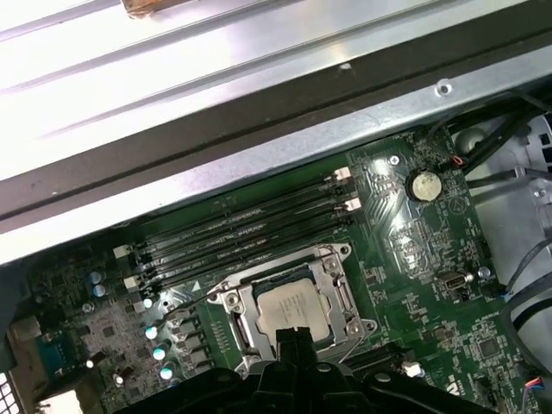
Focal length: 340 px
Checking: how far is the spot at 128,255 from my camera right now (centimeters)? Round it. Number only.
21

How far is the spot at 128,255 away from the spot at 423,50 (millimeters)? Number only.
197

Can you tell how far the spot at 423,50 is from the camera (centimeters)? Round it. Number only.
8

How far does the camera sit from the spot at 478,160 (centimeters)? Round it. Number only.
24

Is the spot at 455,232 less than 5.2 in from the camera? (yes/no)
No

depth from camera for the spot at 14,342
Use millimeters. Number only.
201

